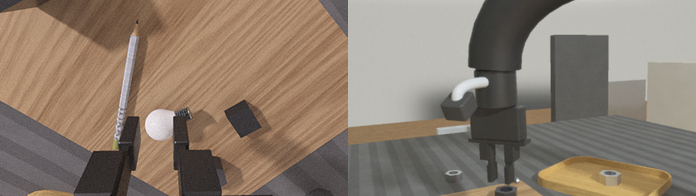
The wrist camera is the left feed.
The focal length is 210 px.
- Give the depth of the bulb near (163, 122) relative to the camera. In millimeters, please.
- Roughly 200 mm.
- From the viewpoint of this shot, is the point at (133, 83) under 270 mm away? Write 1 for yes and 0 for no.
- 1
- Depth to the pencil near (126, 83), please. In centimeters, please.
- Roughly 20.3 cm.
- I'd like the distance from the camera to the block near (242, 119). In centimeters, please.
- Roughly 21.5 cm.
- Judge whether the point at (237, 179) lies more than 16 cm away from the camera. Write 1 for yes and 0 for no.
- 1
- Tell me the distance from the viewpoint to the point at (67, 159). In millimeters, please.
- Roughly 257 mm.
